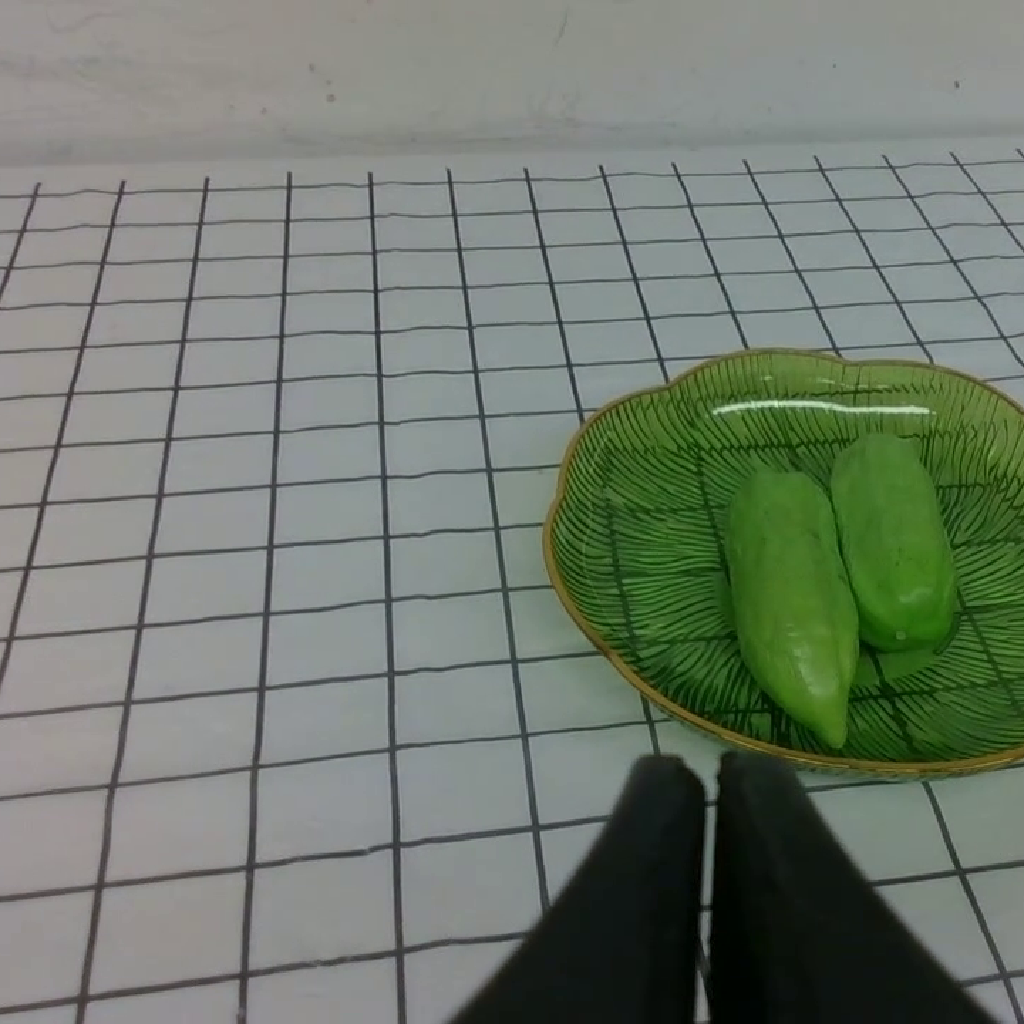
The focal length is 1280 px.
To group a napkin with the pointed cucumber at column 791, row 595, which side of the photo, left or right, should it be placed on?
right
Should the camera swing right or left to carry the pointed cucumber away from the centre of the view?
left
